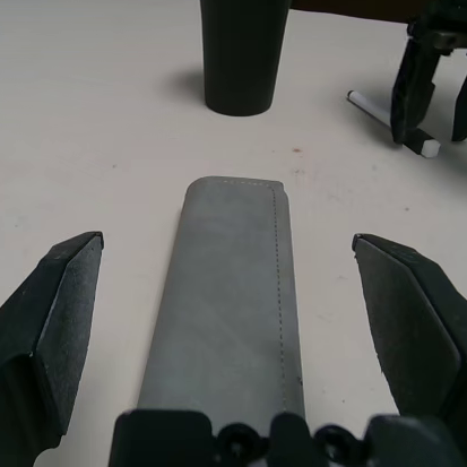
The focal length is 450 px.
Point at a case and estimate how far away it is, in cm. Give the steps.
Position in the image: (225, 287)
Opposite edges: (160, 305), (296, 305)
Apparent size = 296 − 160 = 136 px
Actual size ≈ 5.7 cm
Distance = focal length × actual size / apparent size = 450 × 5.7 / 136 = 18.9 cm
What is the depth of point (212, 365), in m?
0.157
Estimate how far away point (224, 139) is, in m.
0.344
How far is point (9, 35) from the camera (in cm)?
57.7
